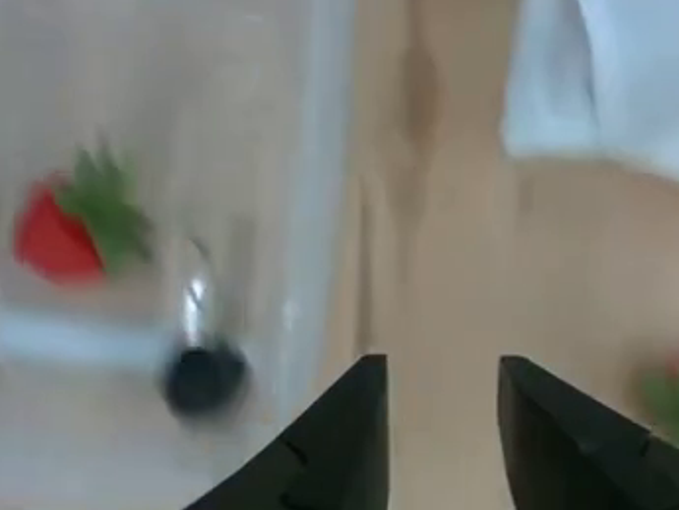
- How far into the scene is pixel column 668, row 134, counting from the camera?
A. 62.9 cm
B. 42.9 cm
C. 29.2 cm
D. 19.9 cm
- D
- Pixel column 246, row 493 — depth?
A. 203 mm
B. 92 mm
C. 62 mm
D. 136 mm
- C
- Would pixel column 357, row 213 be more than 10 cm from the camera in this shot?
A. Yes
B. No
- A
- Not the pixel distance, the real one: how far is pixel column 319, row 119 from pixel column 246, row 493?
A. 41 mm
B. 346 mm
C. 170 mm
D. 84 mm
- C
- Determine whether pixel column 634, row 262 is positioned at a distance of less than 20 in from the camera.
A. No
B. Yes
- B
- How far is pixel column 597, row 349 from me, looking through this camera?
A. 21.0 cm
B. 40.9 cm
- A
